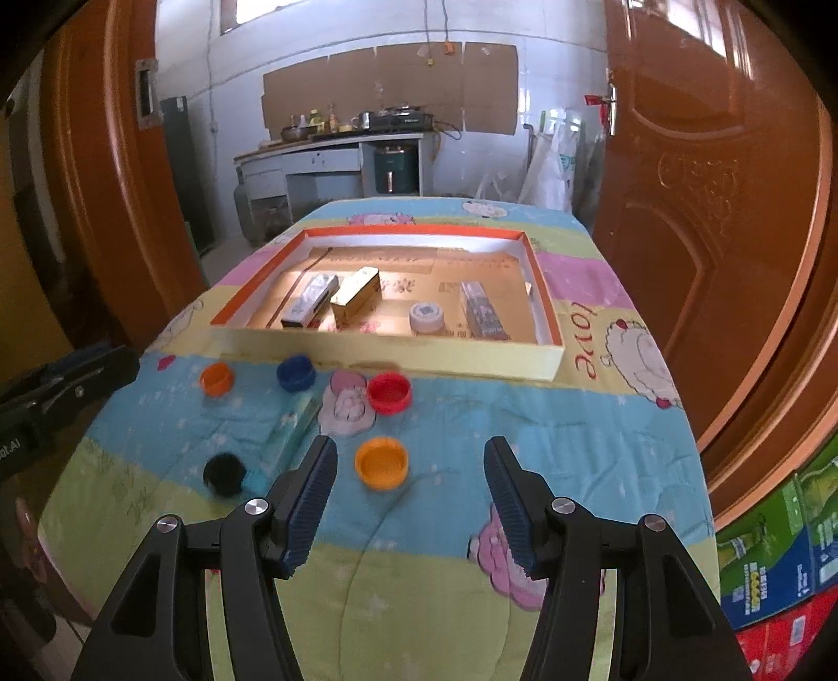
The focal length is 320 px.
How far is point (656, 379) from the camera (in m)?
0.22
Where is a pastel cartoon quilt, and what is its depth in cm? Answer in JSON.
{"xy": [602, 419], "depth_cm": 20.0}
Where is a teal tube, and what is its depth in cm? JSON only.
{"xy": [287, 435], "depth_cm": 19.1}
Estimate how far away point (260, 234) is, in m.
1.98
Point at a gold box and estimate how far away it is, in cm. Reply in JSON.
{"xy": [356, 294], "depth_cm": 29.6}
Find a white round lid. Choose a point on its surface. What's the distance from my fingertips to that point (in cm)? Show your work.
Where the fingertips would meet: at (415, 447), depth ~ 12.9 cm
White round lid: at (425, 317), depth ~ 27.0 cm
Forward = object depth - fingertip depth = 27.0 - 12.9 = 14.1 cm
Right of the fingertips ~ 1.0 cm
Down from the fingertips ~ -7.1 cm
Total distance = sqrt(forward**2 + right**2 + down**2) = sqrt(14.1**2 + 1.0**2 + (-7.1)**2) = 15.8 cm
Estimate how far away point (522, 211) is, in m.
0.56
